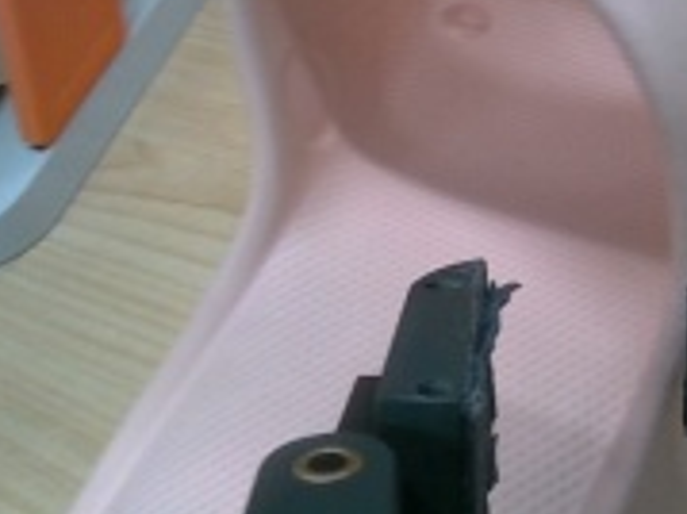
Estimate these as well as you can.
Pixel <627, 301> has a depth from the camera of 15.2 cm.
Looking through the camera, pixel <477, 201> is about 17.5 cm away.
Between pixel <109, 274> and pixel <362, 281>, the distance is 6.4 cm.
Pixel <32, 105> sits 21.3 cm from the camera.
From the lens, pixel <450, 113> is about 17.5 cm away.
The distance between the lens and pixel <109, 274> is 20.9 cm.
Relative to the camera, pixel <362, 281> sits at a depth of 18.0 cm.
The distance from the camera to pixel <109, 500> comes out to 17.6 cm.
